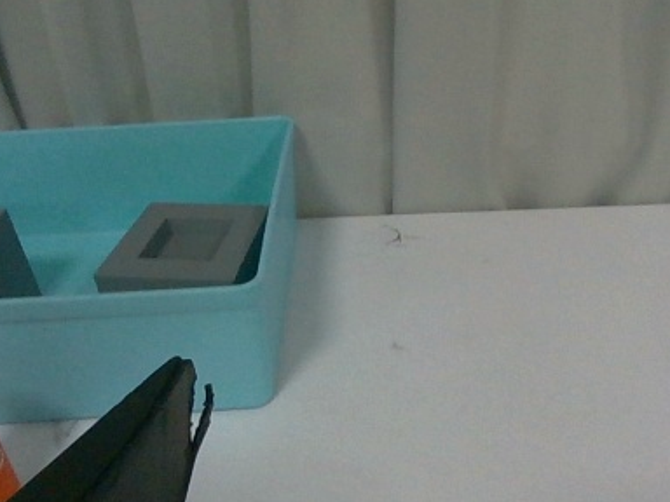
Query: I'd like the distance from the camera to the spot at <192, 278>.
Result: 42.8 cm
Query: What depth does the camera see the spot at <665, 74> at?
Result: 52.9 cm
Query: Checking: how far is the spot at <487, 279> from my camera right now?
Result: 54.0 cm
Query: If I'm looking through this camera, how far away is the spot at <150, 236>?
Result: 47.0 cm
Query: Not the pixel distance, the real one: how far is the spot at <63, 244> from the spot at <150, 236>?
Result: 18.9 cm
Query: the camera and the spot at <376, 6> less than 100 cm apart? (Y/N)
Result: Y
